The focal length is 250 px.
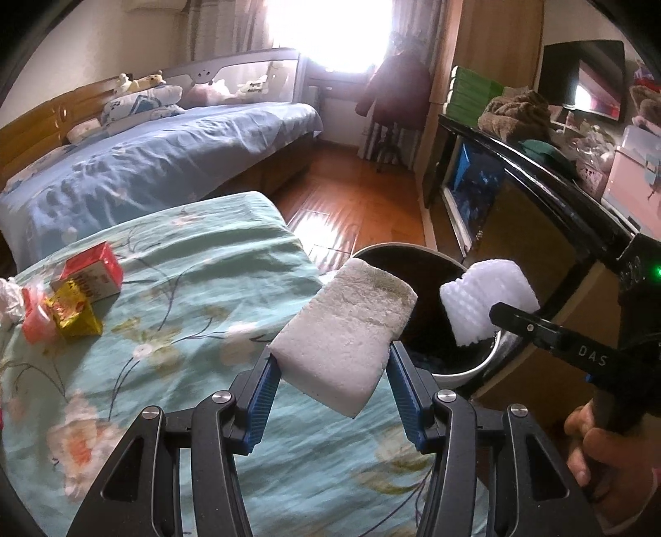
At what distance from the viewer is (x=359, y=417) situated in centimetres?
15.4

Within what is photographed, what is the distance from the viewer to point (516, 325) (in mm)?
149

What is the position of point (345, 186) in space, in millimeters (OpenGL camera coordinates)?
(68, 651, -1629)

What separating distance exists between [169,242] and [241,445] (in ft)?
0.898

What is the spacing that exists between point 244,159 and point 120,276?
0.782 m

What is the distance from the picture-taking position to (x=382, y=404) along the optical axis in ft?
0.534

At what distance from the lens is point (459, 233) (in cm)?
77.6

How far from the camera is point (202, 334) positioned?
7.12 inches

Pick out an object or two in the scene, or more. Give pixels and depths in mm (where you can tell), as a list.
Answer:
- black cabinet (537, 194): 337 mm
- white foam block (345, 331): 114 mm
- bed (165, 153): 486 mm
- white crumpled tissue (8, 298)
- bin (467, 372)
- net (488, 302)

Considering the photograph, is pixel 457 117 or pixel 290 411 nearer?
pixel 290 411

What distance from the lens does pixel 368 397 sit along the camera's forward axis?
0.097m

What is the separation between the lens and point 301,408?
0.155 metres

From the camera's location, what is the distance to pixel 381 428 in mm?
150

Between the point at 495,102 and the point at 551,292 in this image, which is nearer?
the point at 551,292

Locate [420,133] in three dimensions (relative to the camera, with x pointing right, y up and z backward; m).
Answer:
(0.736, 1.288, -1.826)

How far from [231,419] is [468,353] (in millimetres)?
295

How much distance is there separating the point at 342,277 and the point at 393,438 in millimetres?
112

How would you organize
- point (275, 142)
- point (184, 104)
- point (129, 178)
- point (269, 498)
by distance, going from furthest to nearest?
point (184, 104) > point (275, 142) > point (129, 178) > point (269, 498)
